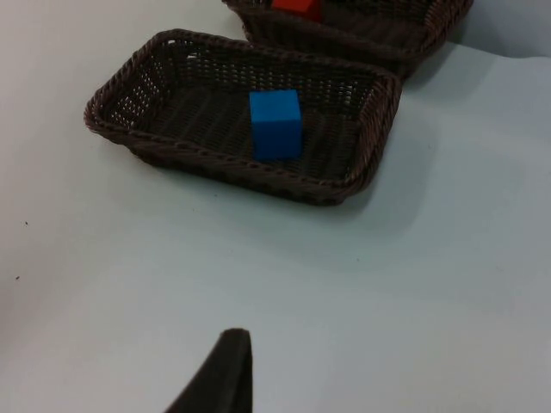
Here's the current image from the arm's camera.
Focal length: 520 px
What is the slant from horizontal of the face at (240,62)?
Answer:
69°
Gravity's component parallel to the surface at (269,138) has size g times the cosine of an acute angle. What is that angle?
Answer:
3°
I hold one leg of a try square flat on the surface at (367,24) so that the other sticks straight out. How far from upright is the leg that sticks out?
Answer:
0°
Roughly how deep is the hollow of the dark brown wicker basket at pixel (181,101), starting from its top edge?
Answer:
51 millimetres
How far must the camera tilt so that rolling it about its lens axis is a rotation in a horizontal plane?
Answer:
43°
